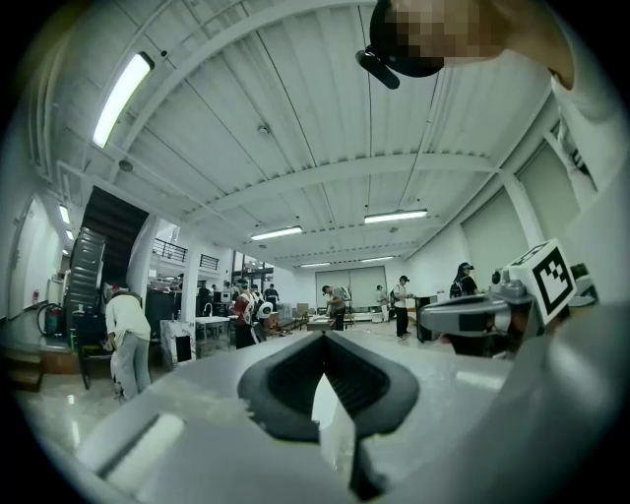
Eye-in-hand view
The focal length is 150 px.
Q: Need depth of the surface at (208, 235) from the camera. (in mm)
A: 2956 mm.
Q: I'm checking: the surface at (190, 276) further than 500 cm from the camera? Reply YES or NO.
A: NO.
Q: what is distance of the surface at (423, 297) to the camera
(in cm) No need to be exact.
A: 285 cm.
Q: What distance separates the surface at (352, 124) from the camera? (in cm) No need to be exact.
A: 121 cm.
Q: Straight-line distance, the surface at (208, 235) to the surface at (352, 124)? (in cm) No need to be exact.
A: 350 cm.
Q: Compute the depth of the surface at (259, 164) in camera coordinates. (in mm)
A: 1652 mm.
